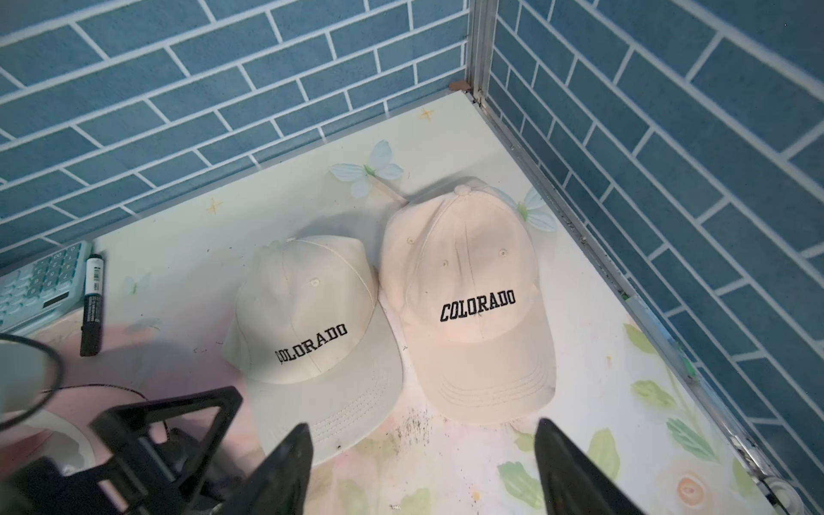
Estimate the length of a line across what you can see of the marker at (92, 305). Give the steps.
True span ≈ 14.5 cm
Opposite edges: (90, 356), (95, 254)
Apparent span = √((95 − 90)² + (356 − 254)²) = 102 px
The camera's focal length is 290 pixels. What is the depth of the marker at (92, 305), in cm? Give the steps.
Depth = focal length × true span ÷ apparent span = 290 × 14.5 ÷ 102 = 41.2 cm
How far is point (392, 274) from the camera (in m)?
0.344
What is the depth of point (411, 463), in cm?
31.1
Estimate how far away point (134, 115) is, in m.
0.394
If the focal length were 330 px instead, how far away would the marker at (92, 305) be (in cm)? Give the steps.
Depth = focal length × true span ÷ apparent span = 330 × 14.5 ÷ 102 = 46.9 cm
